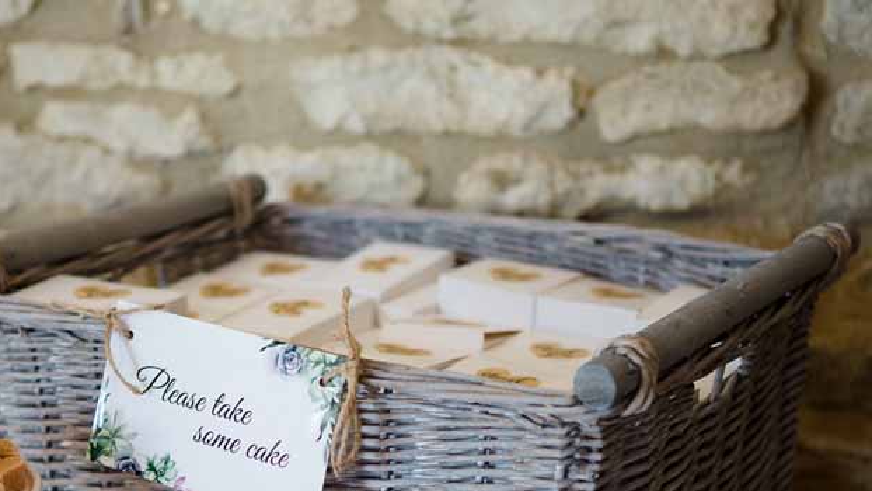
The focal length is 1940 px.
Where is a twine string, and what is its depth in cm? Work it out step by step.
Position in the image: (349, 399)
Edges: (344, 472), (349, 288)
Size in the image = √((349 - 344)² + (472 - 288)²) = 184 px
Actual size ≈ 11.3 cm
Distance = focal length × actual size / size in the image = 1940 × 11.3 / 184 = 119.1 cm
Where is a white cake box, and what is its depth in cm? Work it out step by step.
Position in the image: (98, 295)
Edges: (9, 295), (185, 300)
Size in the image = √((185 - 9)² + (300 - 295)²) = 176 px
Actual size ≈ 12.3 cm
Distance = focal length × actual size / size in the image = 1940 × 12.3 / 176 = 135.6 cm
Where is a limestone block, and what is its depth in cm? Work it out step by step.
Position in the image: (595, 183)
Edges: (457, 185), (746, 180)
Size in the image = √((746 - 457)² + (185 - 180)²) = 289 px
Actual size ≈ 23.8 cm
Distance = focal length × actual size / size in the image = 1940 × 23.8 / 289 = 159.8 cm
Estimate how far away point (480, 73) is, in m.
1.60
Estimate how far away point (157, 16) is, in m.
1.68
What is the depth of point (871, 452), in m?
1.59
